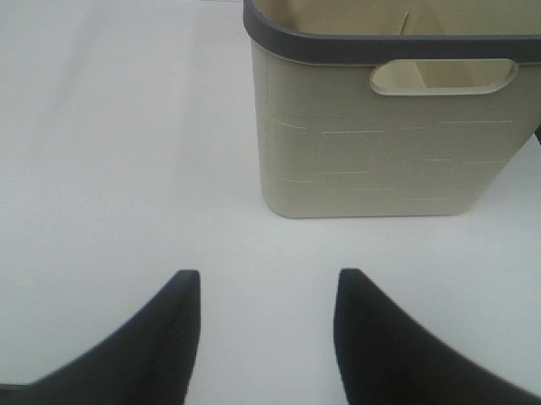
Q1. Q: distance between the beige basket at (381, 168) and point (493, 190)? I need it in centimeters.
A1. 18.3

Q2. depth from camera for the beige basket at (381, 168)
I need it in centimeters.
A2. 32.8

Q3. is point (299, 93) more distant from the lens than point (156, 225)
(yes/no)
A3. no

Q4. distance from camera to point (215, 155)? I need it in centimeters.
A4. 45.9

Q5. From the camera, how far is point (500, 293)? I need it in centimeters.
A5. 37.7

Q6. Between point (299, 93) and point (500, 293), what's the distance? I need it in centimeters.
A6. 25.7

Q7. Check if point (493, 190) is closer to camera than point (464, 321). (yes/no)
A7. no

Q8. What is the direct line distance between point (156, 225) and point (464, 321)? I need it in centimeters.
A8. 27.7

